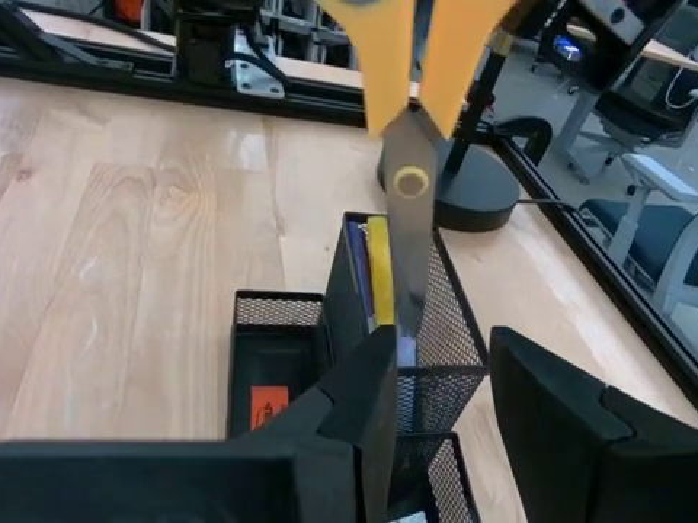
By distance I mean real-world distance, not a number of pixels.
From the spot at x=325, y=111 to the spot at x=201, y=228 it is 24.2 cm.
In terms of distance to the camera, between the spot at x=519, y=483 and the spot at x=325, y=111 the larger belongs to the spot at x=325, y=111.
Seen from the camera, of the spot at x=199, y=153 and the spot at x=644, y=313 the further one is the spot at x=199, y=153.
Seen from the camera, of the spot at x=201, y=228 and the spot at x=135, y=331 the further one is the spot at x=201, y=228.
